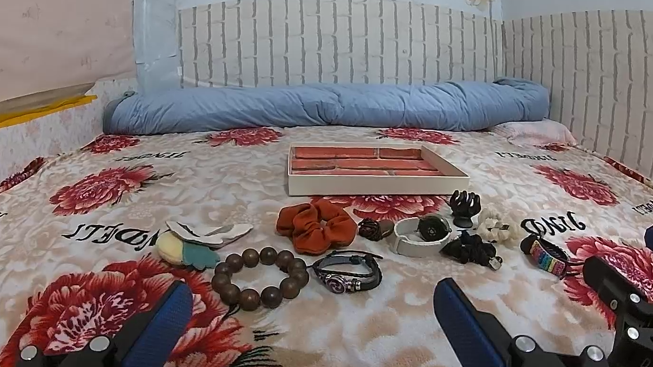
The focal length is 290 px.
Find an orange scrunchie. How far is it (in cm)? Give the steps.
Location: (297, 222)
Edge pixels: (283, 235), (351, 218)
Size in pixels = √((351 - 283)² + (235 - 218)²) = 70 px
Physical size ≈ 8.7 cm
Depth = focal length · physical size / size in pixels = 290 · 8.7 / 70 = 36.0 cm
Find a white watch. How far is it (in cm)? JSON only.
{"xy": [407, 241], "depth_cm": 31.6}
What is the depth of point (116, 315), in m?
0.20
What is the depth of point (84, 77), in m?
0.85
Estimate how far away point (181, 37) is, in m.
1.27
